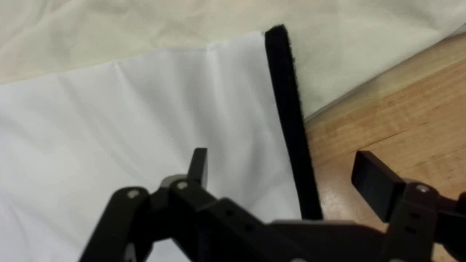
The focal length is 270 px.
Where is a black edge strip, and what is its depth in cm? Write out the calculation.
Location: (291, 119)
Edge pixels: (281, 125), (303, 121)
Size in pixels = √((303 − 281)² + (125 − 121)²) = 22 px
Physical size ≈ 1.5 cm
Depth = focal length × physical size ÷ size in pixels = 270 × 1.5 ÷ 22 = 18.4 cm
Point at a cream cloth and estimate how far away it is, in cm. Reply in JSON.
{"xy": [346, 47], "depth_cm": 17.3}
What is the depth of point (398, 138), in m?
0.182
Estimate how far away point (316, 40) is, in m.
0.176
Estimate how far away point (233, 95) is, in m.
0.192
